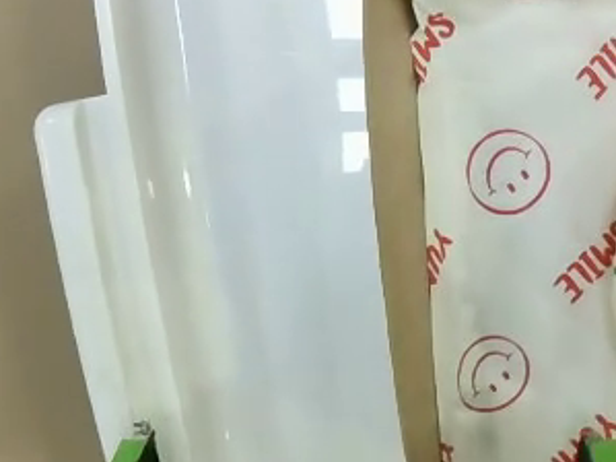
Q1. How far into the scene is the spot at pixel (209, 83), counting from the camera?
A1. 158 mm

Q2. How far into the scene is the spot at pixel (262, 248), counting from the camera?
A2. 166 mm

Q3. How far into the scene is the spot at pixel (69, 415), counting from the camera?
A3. 189 mm

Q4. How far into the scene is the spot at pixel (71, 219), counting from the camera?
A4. 147 mm

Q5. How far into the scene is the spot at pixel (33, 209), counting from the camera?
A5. 178 mm

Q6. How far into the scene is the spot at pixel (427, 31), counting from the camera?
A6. 142 mm

